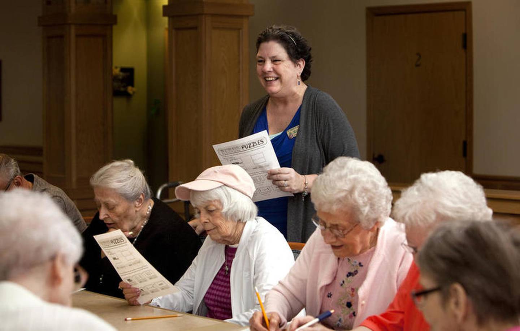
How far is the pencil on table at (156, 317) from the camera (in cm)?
289.7
